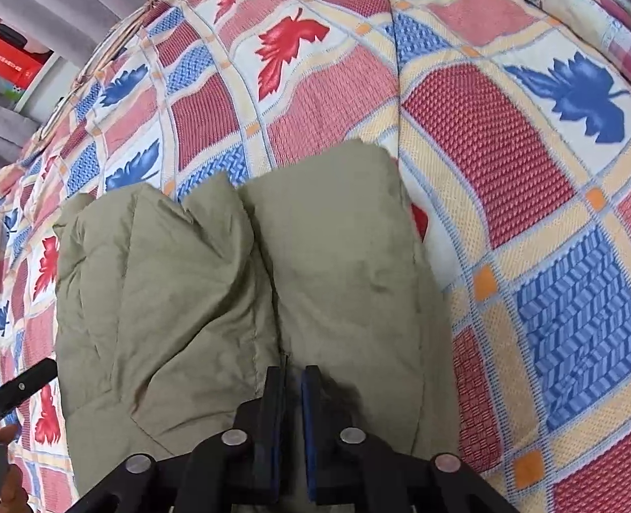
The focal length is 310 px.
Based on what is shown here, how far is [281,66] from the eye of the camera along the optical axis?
12.56 inches

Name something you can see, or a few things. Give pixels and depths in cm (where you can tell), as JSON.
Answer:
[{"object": "shelf", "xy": [37, 84]}, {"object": "jacket", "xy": [257, 287], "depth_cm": 14.3}, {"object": "bedspread", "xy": [549, 216], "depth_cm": 16.9}]

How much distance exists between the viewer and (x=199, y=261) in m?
0.139

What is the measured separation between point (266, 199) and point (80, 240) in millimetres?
145

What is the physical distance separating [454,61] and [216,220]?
0.247 m

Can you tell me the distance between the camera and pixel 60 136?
57.0cm

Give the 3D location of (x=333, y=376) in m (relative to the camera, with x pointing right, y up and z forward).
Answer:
(0.008, -0.047, 0.116)

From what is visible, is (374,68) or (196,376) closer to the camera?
(196,376)

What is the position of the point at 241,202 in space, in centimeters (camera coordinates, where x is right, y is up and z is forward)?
(-3.8, 2.8, 15.7)

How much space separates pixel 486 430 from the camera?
0.466 ft

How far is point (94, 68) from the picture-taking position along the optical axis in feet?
1.920

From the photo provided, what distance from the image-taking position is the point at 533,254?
166 mm

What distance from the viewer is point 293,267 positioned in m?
0.145

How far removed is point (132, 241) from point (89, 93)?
0.772 m

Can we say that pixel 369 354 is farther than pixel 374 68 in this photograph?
No

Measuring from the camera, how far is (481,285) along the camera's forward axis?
173 millimetres

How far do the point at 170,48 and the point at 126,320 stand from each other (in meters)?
0.610

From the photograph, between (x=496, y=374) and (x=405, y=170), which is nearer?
(x=496, y=374)
